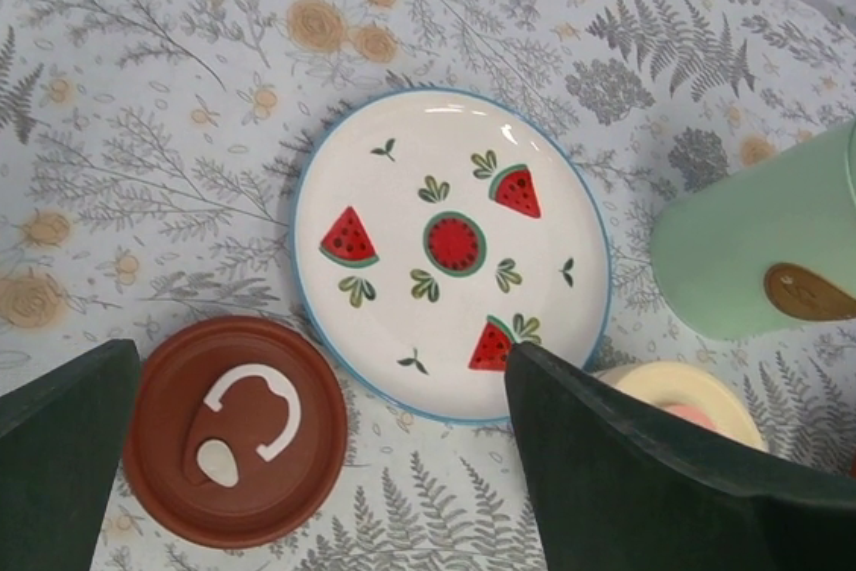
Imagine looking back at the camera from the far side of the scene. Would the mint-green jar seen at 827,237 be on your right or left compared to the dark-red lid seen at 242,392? left
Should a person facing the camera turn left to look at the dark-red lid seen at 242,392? no
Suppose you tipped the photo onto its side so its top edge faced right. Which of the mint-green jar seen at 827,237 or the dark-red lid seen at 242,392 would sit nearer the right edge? the mint-green jar
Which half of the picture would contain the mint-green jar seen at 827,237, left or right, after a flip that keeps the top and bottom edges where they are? left
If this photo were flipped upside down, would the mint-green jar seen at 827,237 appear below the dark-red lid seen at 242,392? yes
